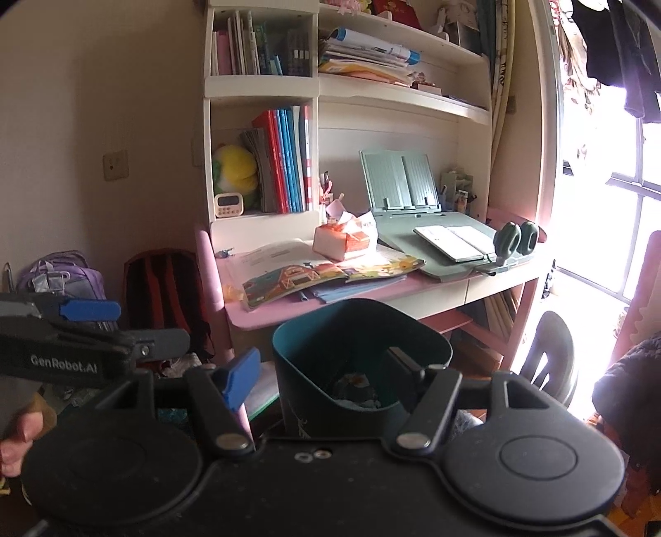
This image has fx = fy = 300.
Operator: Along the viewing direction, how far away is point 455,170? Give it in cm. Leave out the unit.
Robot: 122.6
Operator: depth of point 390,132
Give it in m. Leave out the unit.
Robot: 1.061
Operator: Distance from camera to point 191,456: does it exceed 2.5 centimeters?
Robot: yes
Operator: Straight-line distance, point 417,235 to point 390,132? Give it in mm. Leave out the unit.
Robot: 506
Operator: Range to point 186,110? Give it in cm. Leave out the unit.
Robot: 78.0
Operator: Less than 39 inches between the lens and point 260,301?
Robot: yes
